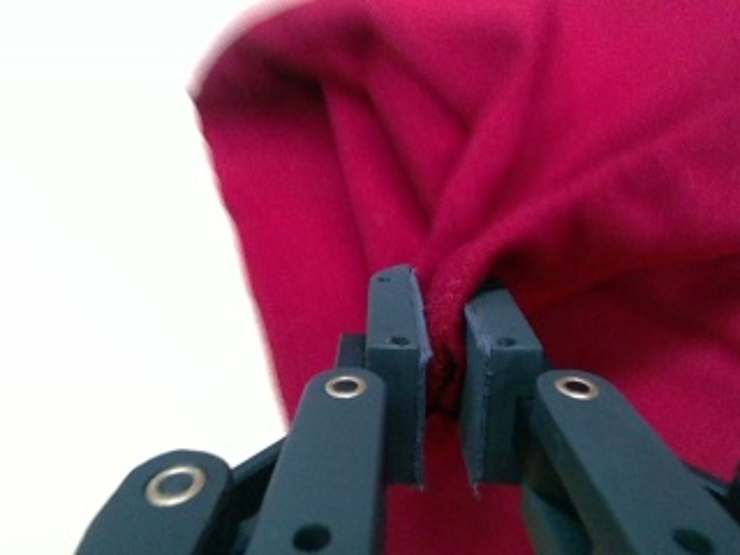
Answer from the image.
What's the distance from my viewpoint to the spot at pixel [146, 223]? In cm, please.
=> 25.6 cm.
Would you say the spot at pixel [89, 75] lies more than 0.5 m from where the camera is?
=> Nope.
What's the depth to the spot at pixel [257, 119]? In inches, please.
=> 7.5 in.
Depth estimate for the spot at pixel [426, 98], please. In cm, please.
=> 15.2 cm.
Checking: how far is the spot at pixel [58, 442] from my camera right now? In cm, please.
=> 18.7 cm.
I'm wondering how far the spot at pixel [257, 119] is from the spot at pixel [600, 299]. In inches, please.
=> 5.4 in.
